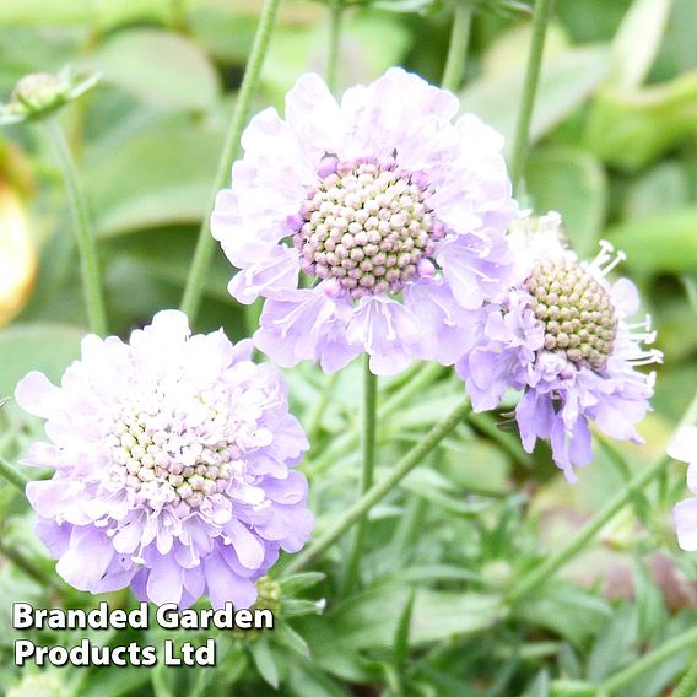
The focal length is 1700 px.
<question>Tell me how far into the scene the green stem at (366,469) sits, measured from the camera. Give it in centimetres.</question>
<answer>33.8 cm</answer>
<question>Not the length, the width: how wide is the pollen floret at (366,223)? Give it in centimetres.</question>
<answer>5.4 cm</answer>
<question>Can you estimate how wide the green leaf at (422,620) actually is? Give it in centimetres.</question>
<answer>1.2 cm</answer>
